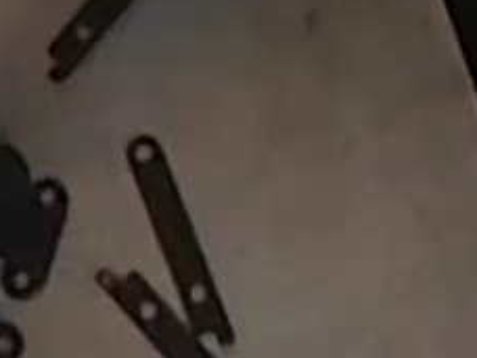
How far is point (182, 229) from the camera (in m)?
0.33
